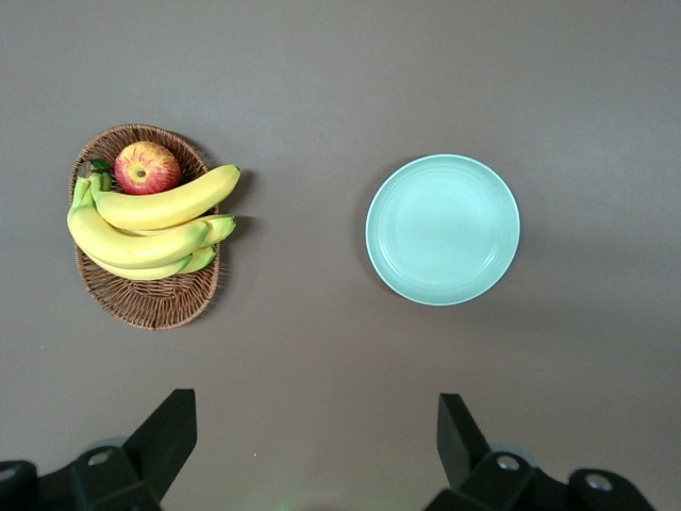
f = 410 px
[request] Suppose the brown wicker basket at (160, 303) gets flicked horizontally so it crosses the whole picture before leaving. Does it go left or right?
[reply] right
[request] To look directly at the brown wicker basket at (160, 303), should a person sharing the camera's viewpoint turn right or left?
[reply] left
